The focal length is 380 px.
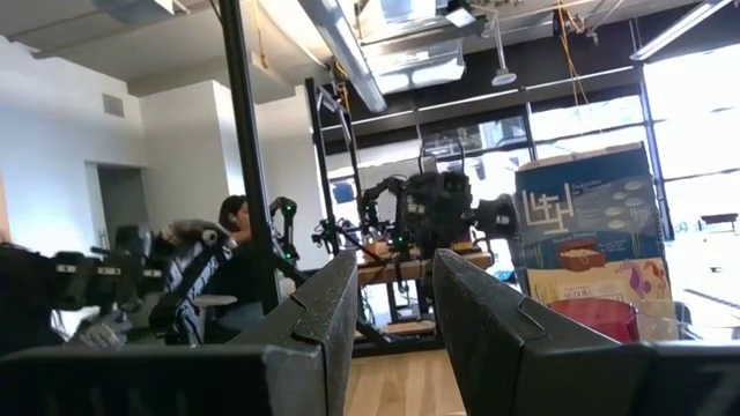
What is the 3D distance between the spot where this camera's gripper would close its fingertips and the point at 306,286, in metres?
0.036

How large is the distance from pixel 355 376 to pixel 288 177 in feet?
12.074

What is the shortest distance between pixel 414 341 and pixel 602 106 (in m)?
4.219

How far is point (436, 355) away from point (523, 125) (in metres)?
3.942

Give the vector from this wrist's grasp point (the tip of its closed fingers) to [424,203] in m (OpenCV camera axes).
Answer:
(0.074, -0.027, 0.464)

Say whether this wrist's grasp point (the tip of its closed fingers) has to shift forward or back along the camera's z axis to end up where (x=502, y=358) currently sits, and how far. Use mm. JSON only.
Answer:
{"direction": "back", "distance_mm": 43}

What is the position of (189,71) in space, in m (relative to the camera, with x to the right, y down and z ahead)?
(-1.792, -1.381, 3.749)

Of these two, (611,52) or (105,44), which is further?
(611,52)

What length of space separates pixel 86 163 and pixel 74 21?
1143 millimetres

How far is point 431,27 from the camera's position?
349.6 centimetres

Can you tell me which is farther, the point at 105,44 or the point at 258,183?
the point at 105,44

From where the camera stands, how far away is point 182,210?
380.3cm

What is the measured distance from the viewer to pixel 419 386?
0.591 metres

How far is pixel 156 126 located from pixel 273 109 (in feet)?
3.969

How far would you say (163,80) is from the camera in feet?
12.504

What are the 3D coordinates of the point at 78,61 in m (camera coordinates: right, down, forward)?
(-2.589, -1.316, 3.332)

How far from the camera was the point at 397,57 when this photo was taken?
374.9 centimetres

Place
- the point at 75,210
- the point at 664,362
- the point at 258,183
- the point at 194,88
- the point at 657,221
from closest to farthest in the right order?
the point at 664,362, the point at 657,221, the point at 258,183, the point at 75,210, the point at 194,88

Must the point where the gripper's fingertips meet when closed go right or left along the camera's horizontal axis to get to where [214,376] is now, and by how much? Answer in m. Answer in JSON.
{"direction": "left", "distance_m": 0.025}

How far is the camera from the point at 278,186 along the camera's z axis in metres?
4.197

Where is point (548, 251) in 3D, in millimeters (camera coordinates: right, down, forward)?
(294, 69, 616)

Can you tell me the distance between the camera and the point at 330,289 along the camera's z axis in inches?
3.13

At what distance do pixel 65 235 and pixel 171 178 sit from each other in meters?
1.070

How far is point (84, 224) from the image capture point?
10.438 ft

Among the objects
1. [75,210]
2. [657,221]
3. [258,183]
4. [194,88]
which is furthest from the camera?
[194,88]

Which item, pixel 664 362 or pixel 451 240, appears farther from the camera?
pixel 451 240

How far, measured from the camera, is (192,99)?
12.553 feet
